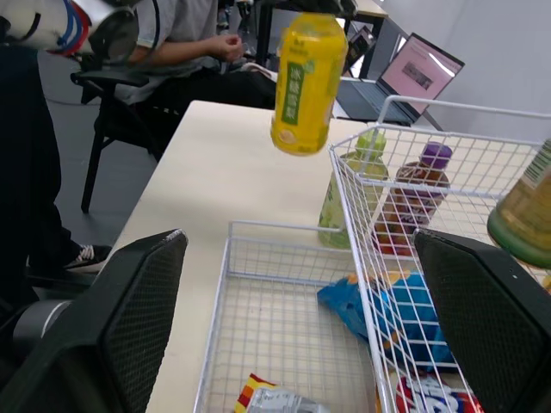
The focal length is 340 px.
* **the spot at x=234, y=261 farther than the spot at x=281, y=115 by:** 7 cm.
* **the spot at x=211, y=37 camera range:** 105 cm.
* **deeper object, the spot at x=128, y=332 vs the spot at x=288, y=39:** The spot at x=288, y=39.
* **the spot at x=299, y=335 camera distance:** 32 cm.
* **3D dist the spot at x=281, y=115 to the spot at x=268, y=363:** 22 cm.
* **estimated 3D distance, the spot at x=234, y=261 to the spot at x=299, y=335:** 11 cm.
